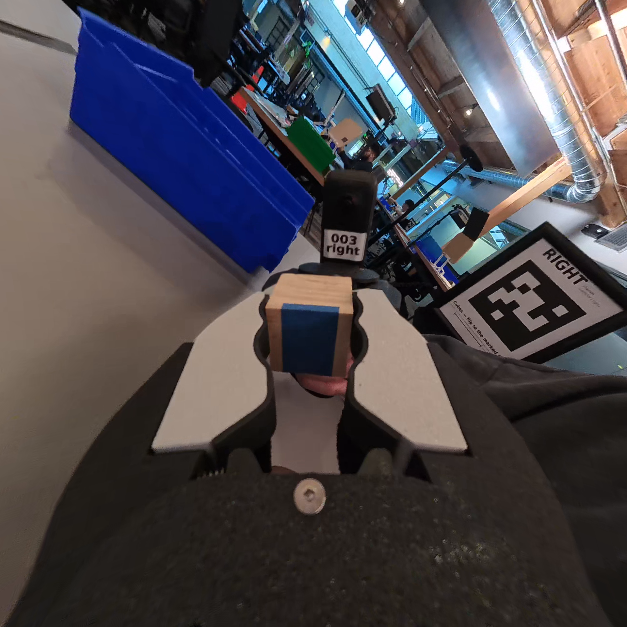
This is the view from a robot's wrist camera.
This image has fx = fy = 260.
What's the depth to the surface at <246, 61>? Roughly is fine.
The depth is 477 cm.
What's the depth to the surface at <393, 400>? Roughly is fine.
The depth is 7 cm.
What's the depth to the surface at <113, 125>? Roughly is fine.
The depth is 29 cm.
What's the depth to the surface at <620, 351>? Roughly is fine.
The depth is 310 cm.
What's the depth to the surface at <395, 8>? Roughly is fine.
The depth is 463 cm.
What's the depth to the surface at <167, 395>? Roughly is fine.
The depth is 7 cm.
